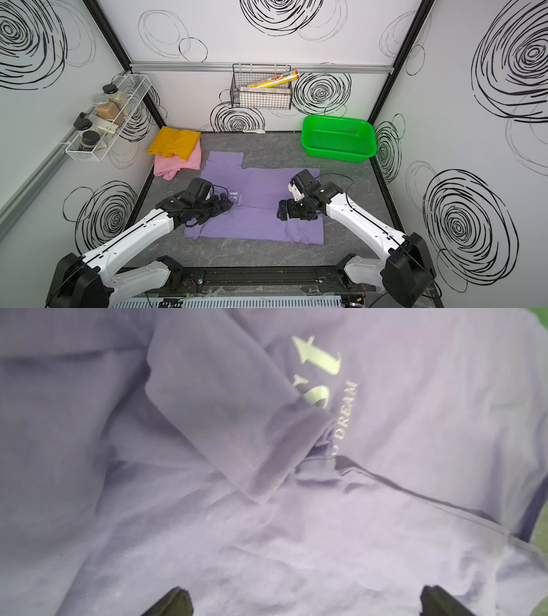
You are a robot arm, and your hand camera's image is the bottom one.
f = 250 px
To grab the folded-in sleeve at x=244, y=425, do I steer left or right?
left

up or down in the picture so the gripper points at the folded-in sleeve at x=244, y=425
up

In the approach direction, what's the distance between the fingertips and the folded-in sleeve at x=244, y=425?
~9.3 centimeters

